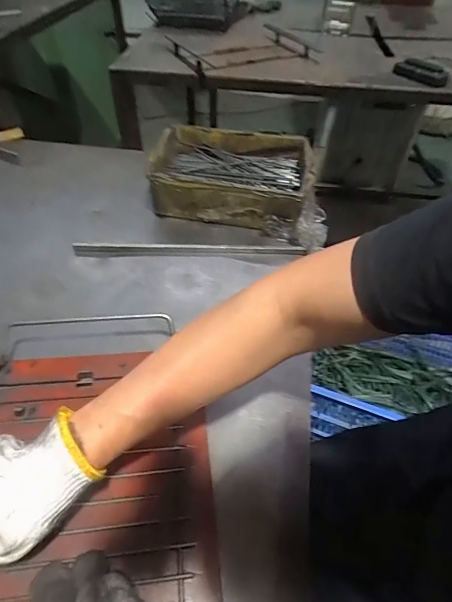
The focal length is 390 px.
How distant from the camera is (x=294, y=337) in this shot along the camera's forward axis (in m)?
0.31

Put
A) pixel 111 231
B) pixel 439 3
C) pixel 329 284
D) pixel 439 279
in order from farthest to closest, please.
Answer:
pixel 439 3
pixel 111 231
pixel 329 284
pixel 439 279

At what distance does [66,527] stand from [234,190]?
444 mm

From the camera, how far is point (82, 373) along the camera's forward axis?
41.7 centimetres

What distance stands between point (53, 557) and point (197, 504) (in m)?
0.12

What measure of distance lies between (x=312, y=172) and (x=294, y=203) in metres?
0.07

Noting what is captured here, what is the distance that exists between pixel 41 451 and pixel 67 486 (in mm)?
32

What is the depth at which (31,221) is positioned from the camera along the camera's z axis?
61.4 cm

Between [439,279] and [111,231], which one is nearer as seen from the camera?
[439,279]

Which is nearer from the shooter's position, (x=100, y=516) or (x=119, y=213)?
(x=100, y=516)

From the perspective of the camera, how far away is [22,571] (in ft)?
0.99

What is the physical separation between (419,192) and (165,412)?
1848mm

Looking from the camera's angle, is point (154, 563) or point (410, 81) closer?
point (154, 563)

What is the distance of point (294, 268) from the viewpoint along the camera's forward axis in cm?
29.9

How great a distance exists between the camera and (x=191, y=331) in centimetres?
30.7

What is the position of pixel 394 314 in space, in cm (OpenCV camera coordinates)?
(11.1, 0.9, 25.5)

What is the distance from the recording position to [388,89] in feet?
2.48

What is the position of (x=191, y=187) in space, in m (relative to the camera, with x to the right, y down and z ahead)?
(-0.051, -0.166, 0.568)

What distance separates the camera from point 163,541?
1.042 feet

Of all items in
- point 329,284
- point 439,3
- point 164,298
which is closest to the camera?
point 329,284

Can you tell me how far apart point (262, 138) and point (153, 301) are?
0.35 m

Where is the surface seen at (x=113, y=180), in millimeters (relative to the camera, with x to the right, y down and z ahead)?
(-199, -212, 682)

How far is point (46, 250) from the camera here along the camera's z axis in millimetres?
567
